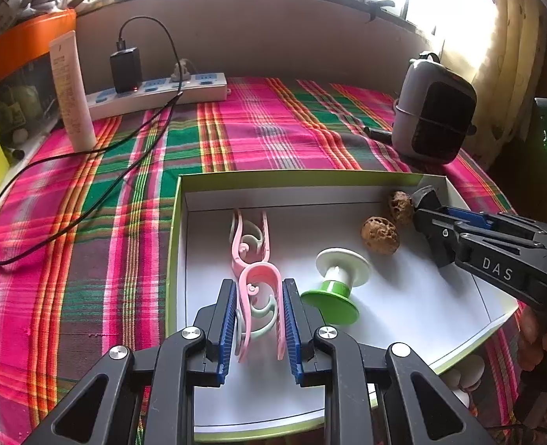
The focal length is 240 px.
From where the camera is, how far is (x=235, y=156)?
0.220 m

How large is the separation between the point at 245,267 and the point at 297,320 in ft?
0.167

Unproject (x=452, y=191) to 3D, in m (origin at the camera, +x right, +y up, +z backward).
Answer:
(0.174, 0.030, -0.186)

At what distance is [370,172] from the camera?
0.571 ft

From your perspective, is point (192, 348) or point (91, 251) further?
point (91, 251)

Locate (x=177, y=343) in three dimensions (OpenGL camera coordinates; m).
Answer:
(-0.031, -0.040, -0.068)

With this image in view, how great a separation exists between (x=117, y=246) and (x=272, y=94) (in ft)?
1.056

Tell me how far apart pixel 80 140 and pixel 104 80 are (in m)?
0.301

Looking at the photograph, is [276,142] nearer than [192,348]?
No

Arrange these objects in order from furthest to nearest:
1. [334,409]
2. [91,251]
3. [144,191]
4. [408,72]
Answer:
1. [408,72]
2. [144,191]
3. [91,251]
4. [334,409]

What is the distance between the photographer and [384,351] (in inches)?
2.80

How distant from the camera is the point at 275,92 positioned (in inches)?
14.04

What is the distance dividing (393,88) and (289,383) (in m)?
0.702

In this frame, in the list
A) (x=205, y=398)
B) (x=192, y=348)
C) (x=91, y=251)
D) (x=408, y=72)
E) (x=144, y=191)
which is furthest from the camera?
(x=408, y=72)

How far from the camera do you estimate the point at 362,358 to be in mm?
65

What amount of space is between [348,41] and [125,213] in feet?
1.893

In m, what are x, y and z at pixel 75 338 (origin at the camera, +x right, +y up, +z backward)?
(-0.120, -0.072, -0.097)

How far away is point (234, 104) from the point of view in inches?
12.05

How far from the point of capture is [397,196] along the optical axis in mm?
174

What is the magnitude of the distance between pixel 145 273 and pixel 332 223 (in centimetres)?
13.6

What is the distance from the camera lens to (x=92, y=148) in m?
0.216

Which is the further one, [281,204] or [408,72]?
[408,72]

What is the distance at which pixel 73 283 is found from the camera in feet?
0.393
